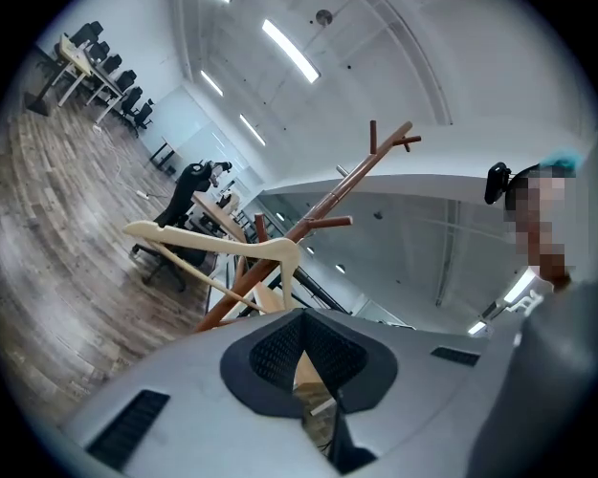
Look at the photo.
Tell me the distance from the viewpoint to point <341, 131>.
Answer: 7.9 ft
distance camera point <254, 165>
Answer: 16.2 ft
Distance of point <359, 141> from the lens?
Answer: 7.4 ft
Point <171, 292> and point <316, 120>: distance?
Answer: 12.5 ft
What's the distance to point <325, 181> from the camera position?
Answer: 6.2 ft
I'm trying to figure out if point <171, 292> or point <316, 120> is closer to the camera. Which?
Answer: Point <171, 292>
